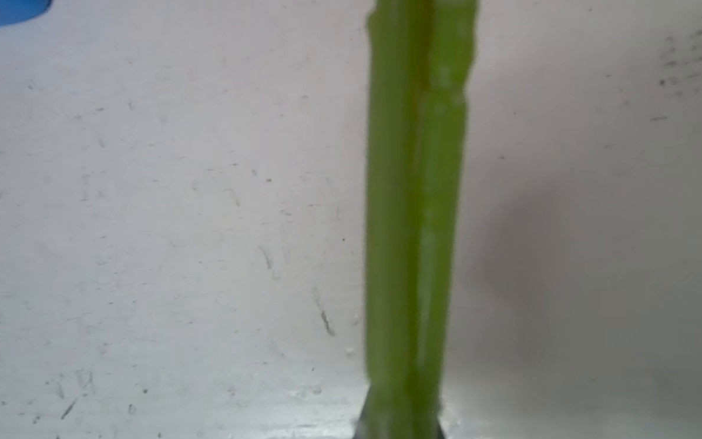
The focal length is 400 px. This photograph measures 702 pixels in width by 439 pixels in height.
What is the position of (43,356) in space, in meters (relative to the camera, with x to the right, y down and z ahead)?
(-0.130, 0.053, 0.195)

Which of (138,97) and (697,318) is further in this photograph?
(138,97)

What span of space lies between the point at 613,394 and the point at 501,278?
0.044 m

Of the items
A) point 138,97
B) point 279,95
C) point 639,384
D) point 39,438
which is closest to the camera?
point 639,384

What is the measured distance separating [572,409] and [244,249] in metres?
0.123

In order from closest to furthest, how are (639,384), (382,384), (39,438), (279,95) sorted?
(382,384) < (639,384) < (279,95) < (39,438)

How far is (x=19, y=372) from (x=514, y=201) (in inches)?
8.66

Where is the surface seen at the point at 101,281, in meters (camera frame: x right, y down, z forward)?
(-0.102, 0.022, 0.183)

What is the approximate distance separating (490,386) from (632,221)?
6.6cm

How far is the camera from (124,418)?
0.591ft

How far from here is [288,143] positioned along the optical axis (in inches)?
5.92

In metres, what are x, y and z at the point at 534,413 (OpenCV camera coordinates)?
(0.058, 0.056, 0.125)

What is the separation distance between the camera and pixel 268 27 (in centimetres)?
15.2

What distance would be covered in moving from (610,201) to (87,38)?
22.0cm

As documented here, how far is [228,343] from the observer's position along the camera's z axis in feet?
0.533

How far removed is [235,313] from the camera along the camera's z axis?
161mm

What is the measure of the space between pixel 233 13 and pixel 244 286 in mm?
100

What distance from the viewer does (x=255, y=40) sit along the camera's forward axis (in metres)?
0.154

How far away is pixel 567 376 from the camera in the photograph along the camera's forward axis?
121 mm

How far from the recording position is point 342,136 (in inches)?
5.63

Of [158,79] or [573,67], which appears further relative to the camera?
[158,79]

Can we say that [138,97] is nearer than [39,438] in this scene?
Yes

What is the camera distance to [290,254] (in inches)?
5.98
